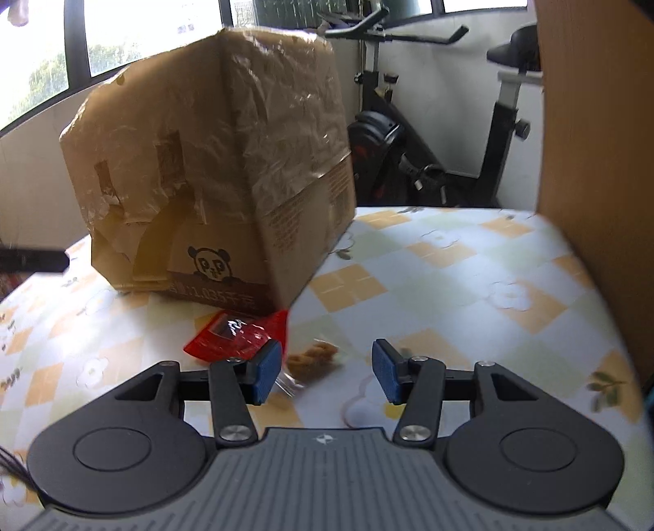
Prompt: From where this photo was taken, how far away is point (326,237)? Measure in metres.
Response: Roughly 0.309 m.

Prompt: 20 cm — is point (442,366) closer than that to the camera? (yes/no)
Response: Yes

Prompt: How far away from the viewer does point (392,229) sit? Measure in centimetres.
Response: The depth is 35.4 cm.

